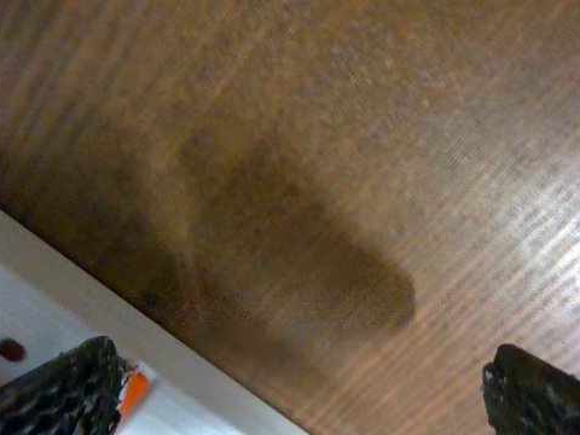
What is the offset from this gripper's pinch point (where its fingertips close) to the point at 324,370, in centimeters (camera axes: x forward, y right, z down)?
(2.8, 0.7, 1.3)

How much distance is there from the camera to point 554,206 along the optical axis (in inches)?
4.18

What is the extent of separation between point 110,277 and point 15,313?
2.5 centimetres

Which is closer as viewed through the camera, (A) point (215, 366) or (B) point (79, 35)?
(B) point (79, 35)

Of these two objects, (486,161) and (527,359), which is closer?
(527,359)

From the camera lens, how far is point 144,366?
103 mm

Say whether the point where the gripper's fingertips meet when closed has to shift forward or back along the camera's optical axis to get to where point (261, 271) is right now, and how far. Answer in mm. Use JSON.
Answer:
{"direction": "forward", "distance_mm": 21}

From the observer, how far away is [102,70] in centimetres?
10.4

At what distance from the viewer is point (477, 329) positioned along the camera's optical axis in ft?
0.383

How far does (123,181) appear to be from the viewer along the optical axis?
0.111 meters

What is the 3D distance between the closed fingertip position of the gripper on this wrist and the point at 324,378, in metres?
0.033

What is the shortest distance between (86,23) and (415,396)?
0.469 ft

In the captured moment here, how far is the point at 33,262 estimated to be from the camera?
10.5cm

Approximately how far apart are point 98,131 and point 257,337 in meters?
0.075

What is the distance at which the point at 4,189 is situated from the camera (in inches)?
4.48

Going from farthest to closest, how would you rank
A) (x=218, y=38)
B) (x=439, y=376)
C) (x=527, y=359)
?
1. (x=439, y=376)
2. (x=218, y=38)
3. (x=527, y=359)

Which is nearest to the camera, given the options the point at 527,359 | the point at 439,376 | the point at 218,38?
the point at 527,359

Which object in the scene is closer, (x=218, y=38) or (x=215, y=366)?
(x=218, y=38)

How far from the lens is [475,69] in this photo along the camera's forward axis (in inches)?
3.89

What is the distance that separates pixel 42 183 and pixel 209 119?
0.169 feet

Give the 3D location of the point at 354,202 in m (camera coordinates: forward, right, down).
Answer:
(0.109, 0.018, -0.004)

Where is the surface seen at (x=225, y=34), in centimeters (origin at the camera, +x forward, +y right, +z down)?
(10.0, -1.6, -4.7)

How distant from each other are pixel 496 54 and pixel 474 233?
48mm

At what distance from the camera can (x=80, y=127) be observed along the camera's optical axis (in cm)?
10.8

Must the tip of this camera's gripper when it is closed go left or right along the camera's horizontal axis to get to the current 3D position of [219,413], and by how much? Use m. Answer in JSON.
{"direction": "left", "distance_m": 0.023}

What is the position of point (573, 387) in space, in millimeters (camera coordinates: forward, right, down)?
(67, 50, 30)

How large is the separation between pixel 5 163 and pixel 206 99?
60 mm
